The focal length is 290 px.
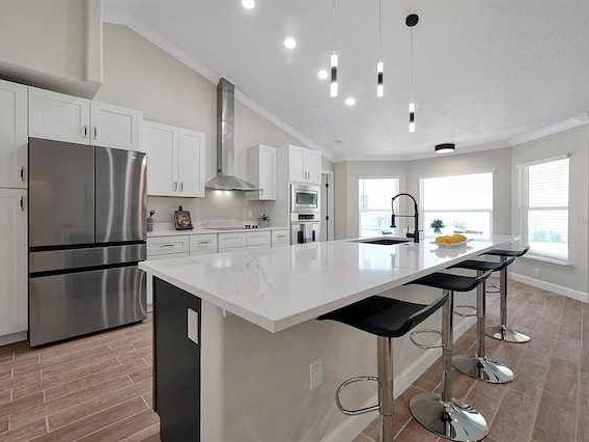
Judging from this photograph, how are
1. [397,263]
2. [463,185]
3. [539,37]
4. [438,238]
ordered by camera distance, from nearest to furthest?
[397,263] < [438,238] < [539,37] < [463,185]

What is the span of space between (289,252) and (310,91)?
3349 mm

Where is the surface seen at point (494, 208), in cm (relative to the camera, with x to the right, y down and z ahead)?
(369, -24, 550)

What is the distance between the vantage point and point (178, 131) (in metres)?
3.81

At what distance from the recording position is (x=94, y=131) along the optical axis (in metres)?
2.85

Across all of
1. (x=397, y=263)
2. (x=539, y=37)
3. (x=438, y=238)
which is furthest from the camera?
(x=539, y=37)

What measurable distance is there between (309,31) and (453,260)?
3065 millimetres

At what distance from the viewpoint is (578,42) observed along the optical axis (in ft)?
9.44

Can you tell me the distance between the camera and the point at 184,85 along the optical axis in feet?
13.6

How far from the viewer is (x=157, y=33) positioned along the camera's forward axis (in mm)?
3828

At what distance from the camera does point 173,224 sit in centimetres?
406

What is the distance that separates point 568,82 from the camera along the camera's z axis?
3.40 m

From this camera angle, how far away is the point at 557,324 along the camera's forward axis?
323 cm

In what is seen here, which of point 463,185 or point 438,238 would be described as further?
point 463,185

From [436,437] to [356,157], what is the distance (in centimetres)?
560

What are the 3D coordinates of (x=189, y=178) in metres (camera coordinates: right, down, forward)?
(-1.45, -0.58, 3.91)

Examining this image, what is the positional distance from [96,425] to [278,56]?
412cm

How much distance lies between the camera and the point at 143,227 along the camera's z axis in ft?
9.89

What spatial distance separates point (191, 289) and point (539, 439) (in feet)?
6.58

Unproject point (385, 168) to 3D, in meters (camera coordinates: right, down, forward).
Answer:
(2.05, -1.19, 6.64)

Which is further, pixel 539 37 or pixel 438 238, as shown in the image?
pixel 539 37

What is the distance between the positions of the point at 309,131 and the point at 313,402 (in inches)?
199

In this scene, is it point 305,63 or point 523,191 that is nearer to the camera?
point 305,63
